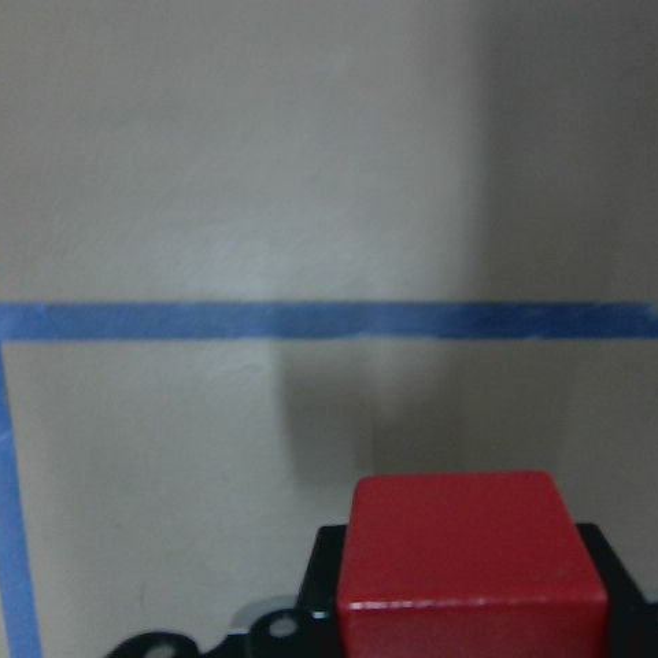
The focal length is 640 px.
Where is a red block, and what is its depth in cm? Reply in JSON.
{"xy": [468, 565], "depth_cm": 11.7}
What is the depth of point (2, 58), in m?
0.148
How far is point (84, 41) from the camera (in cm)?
14.8
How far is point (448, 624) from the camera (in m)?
0.110
